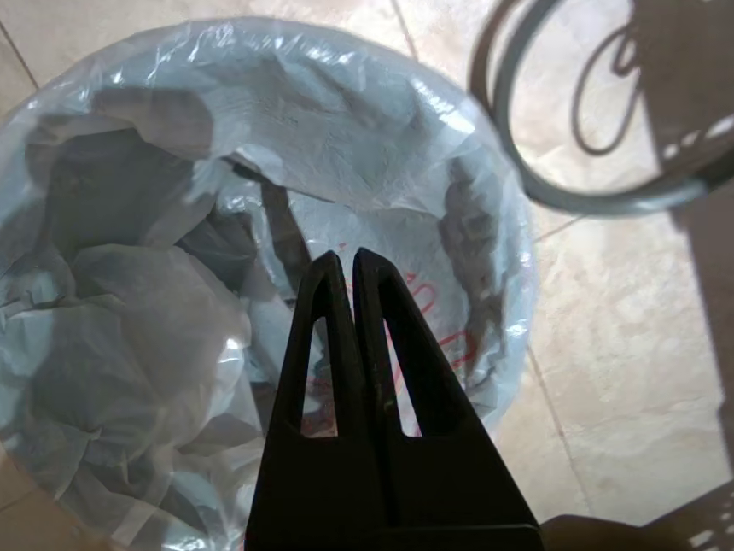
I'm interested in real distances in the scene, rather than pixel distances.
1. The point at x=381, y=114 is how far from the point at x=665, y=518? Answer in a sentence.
The direct distance between the point at x=665, y=518 and the point at x=381, y=114 works out to 670mm.
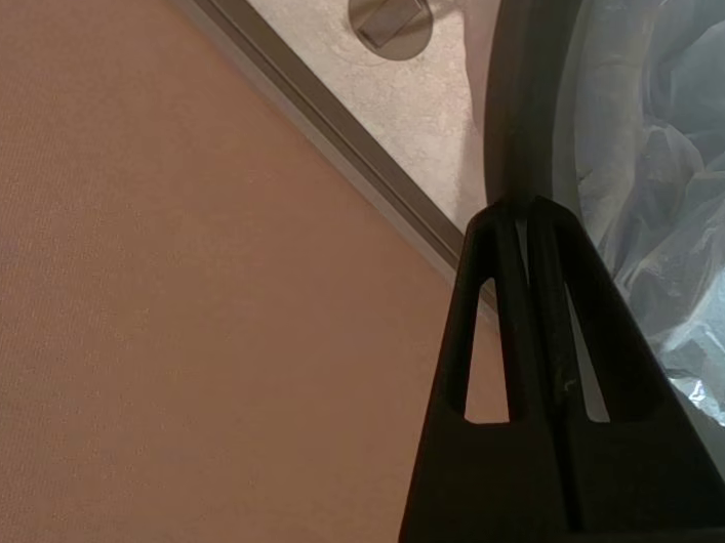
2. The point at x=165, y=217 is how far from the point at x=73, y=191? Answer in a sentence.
The direct distance between the point at x=73, y=191 and the point at x=165, y=217 works out to 48mm.
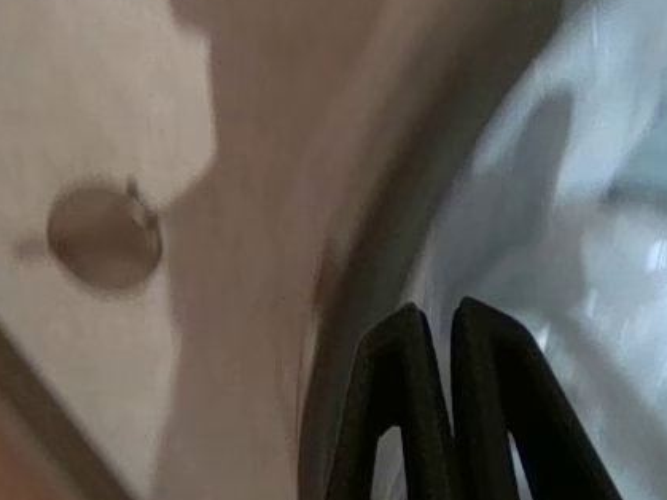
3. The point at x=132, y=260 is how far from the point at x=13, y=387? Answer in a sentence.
The direct distance between the point at x=13, y=387 and the point at x=132, y=260 works out to 99mm.
